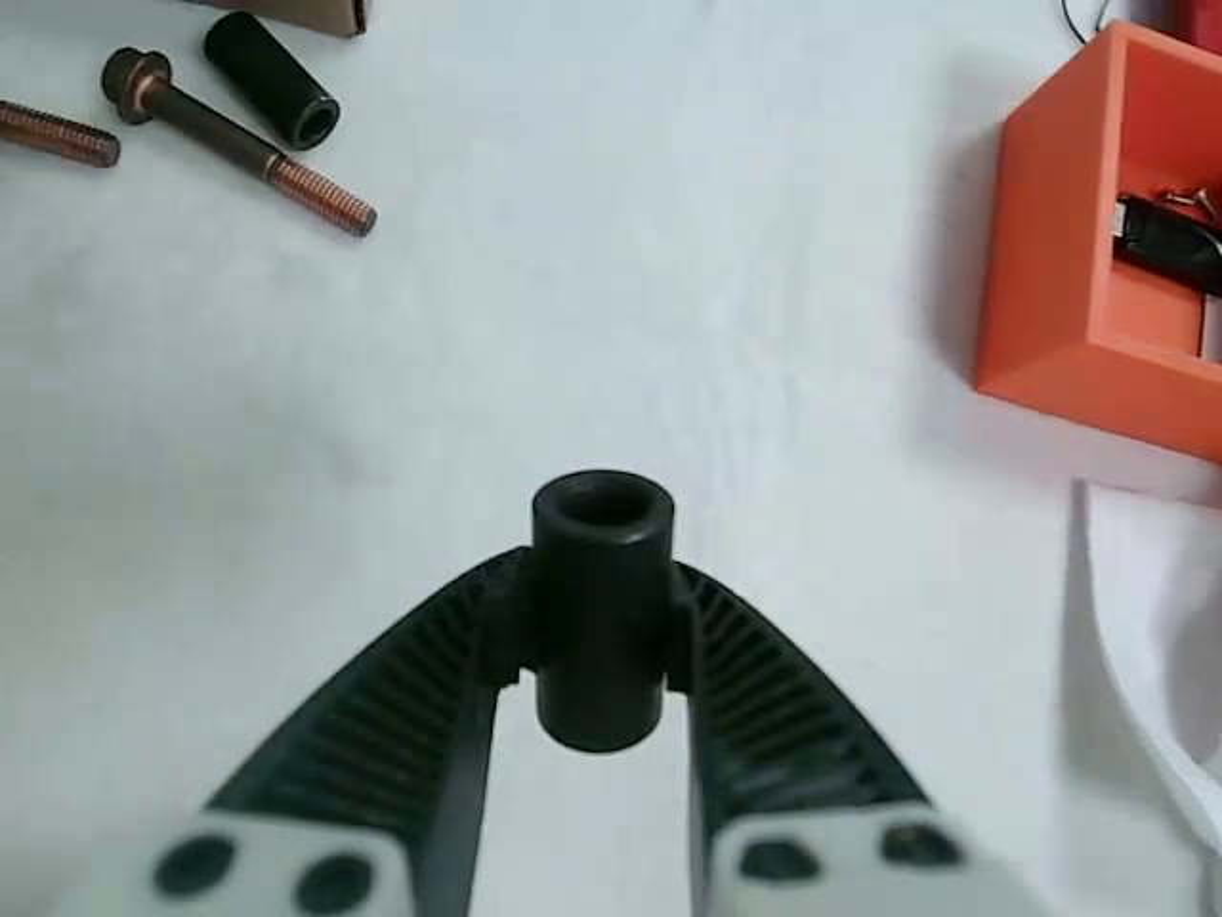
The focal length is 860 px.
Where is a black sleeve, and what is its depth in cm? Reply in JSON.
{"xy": [604, 608], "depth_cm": 12.2}
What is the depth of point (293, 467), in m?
0.224
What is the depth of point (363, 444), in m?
0.228
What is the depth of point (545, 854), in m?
0.217
